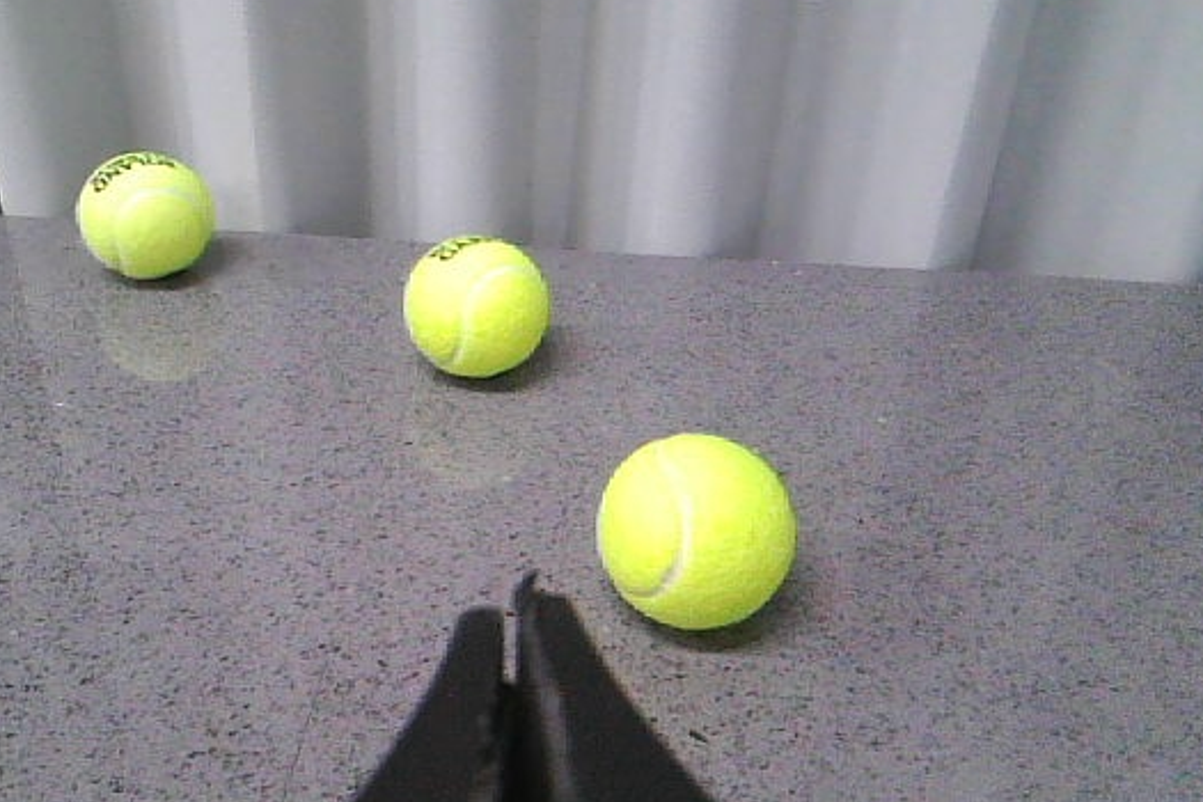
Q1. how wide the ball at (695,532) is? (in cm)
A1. Best guess: 6.8 centimeters.

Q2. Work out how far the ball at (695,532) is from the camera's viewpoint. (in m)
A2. Looks like 0.365 meters.

